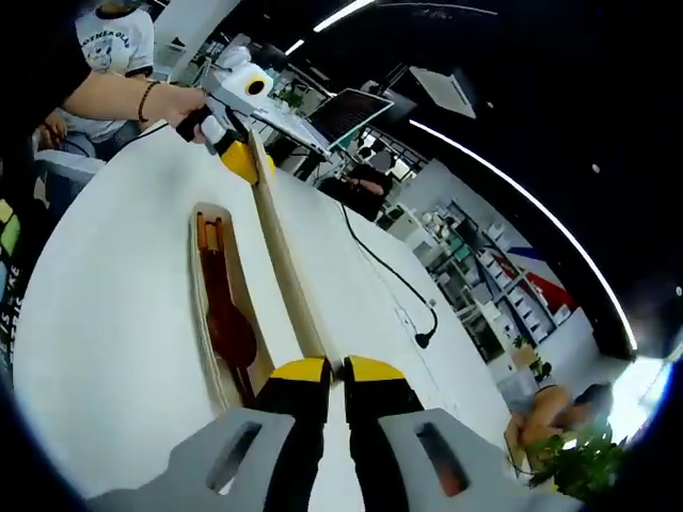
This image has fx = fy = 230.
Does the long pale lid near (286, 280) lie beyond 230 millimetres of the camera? no
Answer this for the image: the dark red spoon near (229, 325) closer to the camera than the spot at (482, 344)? yes
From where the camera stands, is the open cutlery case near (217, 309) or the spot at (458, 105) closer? the open cutlery case near (217, 309)
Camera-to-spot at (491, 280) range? 3867 millimetres
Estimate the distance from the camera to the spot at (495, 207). 4152 millimetres
